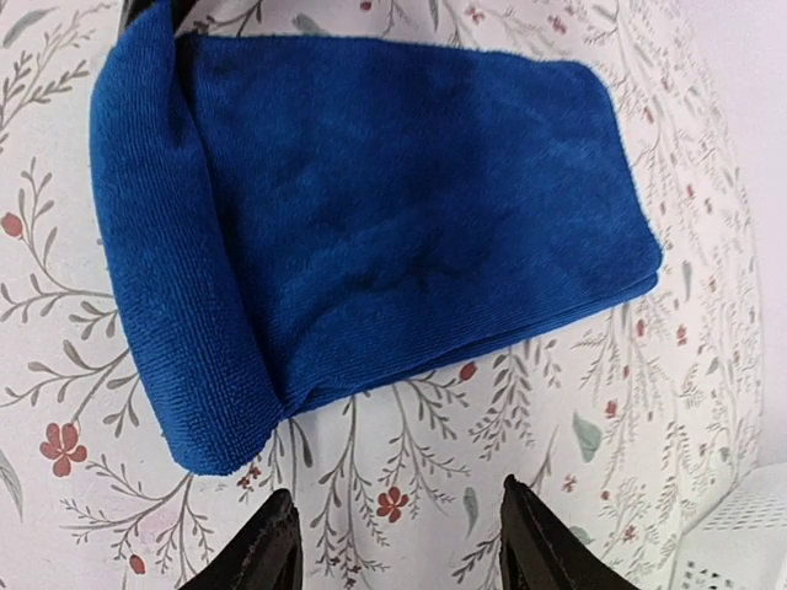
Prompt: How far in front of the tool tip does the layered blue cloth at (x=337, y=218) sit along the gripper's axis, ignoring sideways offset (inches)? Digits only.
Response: 3.1

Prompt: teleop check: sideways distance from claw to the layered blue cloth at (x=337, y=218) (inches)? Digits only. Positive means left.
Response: 0.8

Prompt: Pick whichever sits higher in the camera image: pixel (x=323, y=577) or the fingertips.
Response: the fingertips

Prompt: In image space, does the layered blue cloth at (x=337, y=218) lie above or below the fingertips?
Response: above

